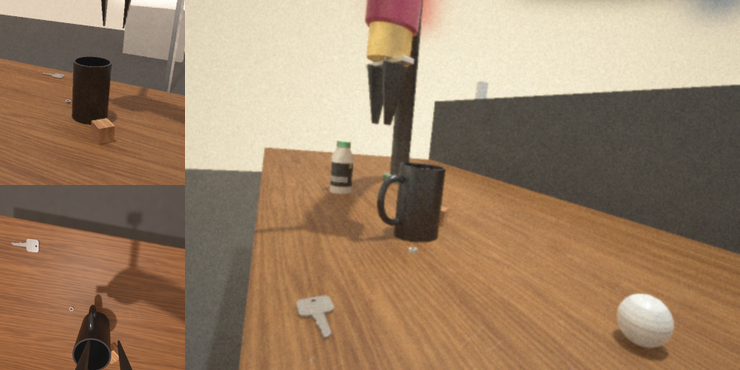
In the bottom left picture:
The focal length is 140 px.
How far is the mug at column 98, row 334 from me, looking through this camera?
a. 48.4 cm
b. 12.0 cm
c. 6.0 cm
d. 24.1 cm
d.
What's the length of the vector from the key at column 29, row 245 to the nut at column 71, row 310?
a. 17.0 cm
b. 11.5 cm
a.
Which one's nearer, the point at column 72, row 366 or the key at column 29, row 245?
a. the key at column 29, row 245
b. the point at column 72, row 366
a.
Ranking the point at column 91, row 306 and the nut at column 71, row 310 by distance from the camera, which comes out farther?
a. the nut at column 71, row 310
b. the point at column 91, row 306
a.
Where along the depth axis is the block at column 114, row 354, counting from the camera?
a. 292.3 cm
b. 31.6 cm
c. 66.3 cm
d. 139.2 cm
b.
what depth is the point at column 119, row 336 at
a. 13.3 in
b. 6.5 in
a.
